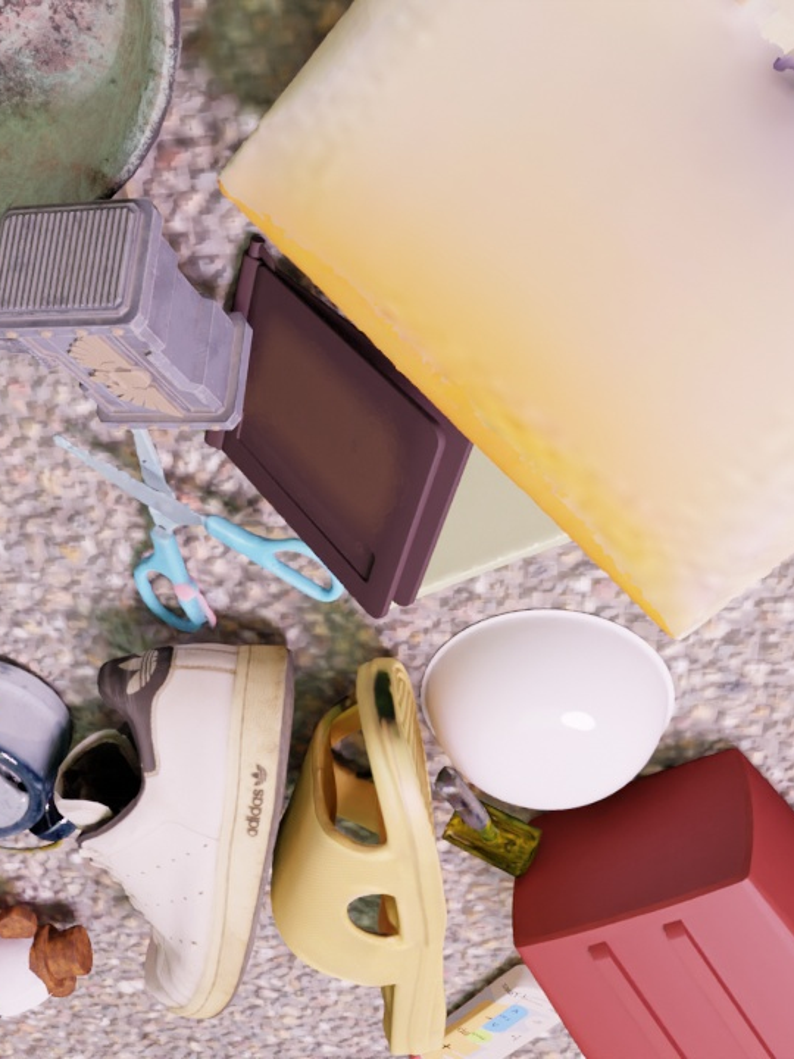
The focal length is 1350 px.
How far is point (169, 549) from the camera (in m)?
0.541
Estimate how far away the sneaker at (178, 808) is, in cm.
64.1
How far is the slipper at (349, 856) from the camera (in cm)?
62.6
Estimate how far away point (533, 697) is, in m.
0.570
